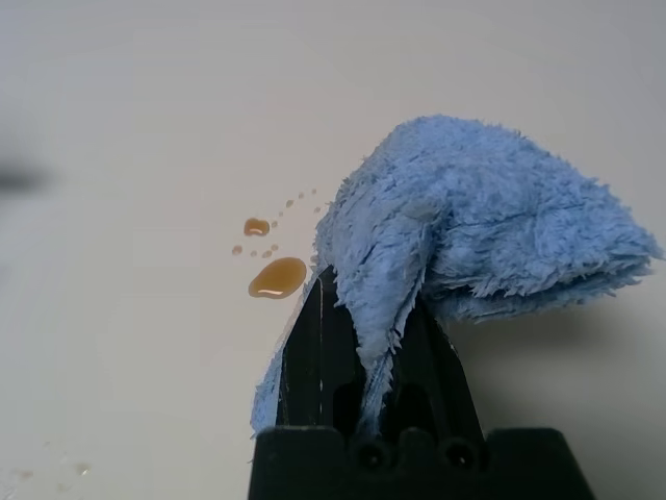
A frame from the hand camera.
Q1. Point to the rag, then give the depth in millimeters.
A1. [489, 224], 95 mm

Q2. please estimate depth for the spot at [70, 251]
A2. 271 mm

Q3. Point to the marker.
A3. I can't find the marker in this picture.

